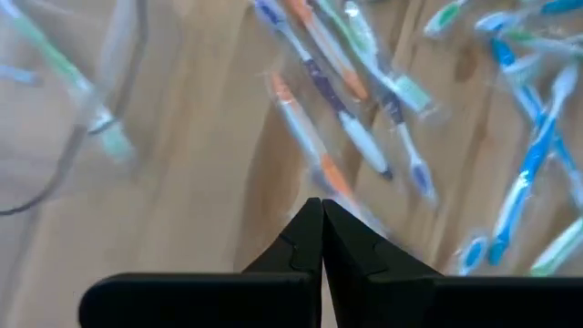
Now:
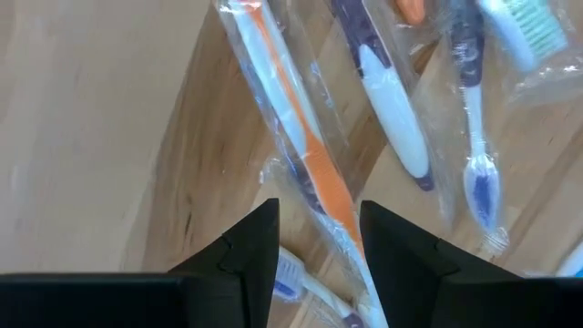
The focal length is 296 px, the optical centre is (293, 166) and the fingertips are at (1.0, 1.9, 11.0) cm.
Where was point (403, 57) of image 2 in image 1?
[361, 114]
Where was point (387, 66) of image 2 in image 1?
[353, 118]
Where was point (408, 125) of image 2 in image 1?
[370, 145]
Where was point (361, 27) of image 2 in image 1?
[338, 103]
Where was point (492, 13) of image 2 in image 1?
[396, 91]
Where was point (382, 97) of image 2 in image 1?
[354, 133]
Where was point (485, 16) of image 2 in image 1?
[395, 93]
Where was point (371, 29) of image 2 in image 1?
[342, 103]
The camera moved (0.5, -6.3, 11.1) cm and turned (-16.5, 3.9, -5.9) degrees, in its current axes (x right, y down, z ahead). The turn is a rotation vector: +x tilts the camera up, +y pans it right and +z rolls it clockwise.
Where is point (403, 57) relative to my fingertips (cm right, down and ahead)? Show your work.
Match in image 1: (361, 114)
Lens distortion: small
Without the rotation = (361, 114) rotated by (16.5, -3.9, 5.9) degrees = (355, 28)
Shift in x = 355 - 403 = -48 px
Pixels from centre = 355 - 293 = 62 px
Depth = (focal length * move right - pixels from centre * move ahead) / shift = (296 * 0.5 - 62 * 11.1) / (-48) = (148 - 688.2) / (-48) = -540.2 / (-48) = 11.3 cm
Right of the camera = (x - centre x) * depth / focal length = (403 - 293) * 11.3 / 296 = 4.2 cm
Down from the camera = (y - centre y) * depth / focal length = (57 - 166) * 11.3 / 296 = -4.2 cm
Offset = (right, down, depth) - fingertips = (4.2, -4.2, 11.3) - (1.0, 1.9, 11.0) = (3.2, -6.1, 0.3) cm
Would closing now pinch that exact spot? no
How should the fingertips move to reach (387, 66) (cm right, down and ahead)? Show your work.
Match in image 1: (353, 118)
Lens distortion: small
Without the rotation = (353, 118) rotated by (16.5, -3.9, 5.9) degrees = (346, 31)
Shift in x = 346 - 387 = -41 px
Pixels from centre = 346 - 293 = 53 px
Depth = (focal length * move right - pixels from centre * move ahead) / shift = (296 * 0.5 - 53 * 11.1) / (-41) = (148 - 588.3) / (-41) = -440.3 / (-41) = 10.7 cm
Right of the camera = (x - centre x) * depth / focal length = (387 - 293) * 10.7 / 296 = 3.4 cm
Down from the camera = (y - centre y) * depth / focal length = (66 - 166) * 10.7 / 296 = -3.6 cm
Offset = (right, down, depth) - fingertips = (3.4, -3.6, 10.7) - (1.0, 1.9, 11.0) = (2.4, -5.5, -0.3) cm
Would closing now pinch that exact spot? no
